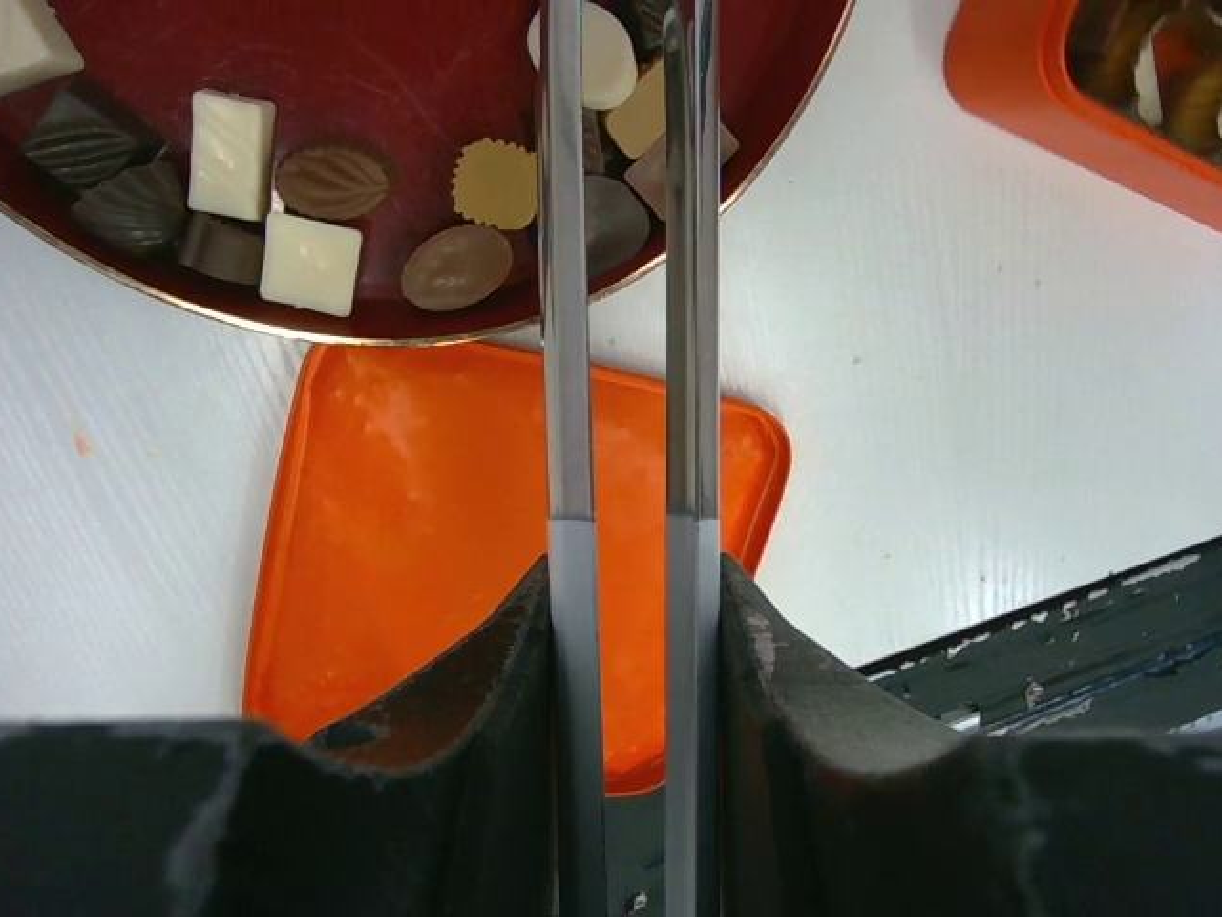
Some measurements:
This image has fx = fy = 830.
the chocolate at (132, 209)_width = 2.5 centimeters.
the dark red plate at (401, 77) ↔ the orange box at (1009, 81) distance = 19.8 centimeters.
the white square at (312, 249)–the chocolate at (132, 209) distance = 4.8 centimeters.
